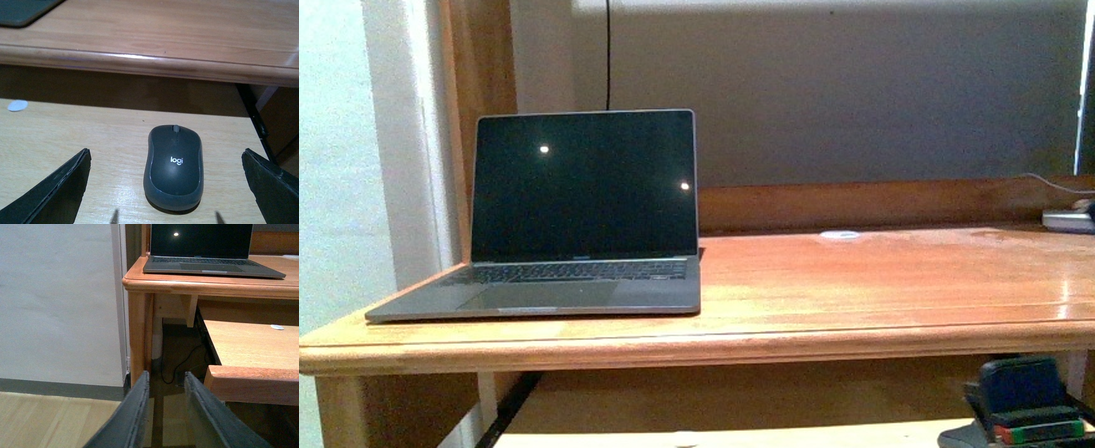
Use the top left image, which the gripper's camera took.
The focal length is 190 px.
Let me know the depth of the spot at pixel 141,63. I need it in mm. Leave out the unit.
213
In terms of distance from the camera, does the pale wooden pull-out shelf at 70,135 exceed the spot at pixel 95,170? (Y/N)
Y.
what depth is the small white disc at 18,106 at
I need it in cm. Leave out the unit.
24.9
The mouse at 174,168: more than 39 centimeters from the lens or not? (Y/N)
N.
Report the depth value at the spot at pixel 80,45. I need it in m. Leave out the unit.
0.235
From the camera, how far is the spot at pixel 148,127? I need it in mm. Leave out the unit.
239
